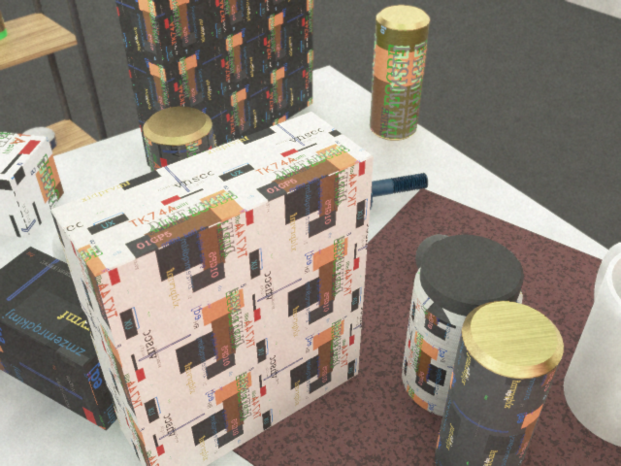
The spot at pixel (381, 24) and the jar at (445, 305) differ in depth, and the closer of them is the jar at (445, 305).
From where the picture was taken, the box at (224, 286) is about three hundred sixty-three millimetres away.
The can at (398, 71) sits six hundred eighty-nine millimetres from the camera.
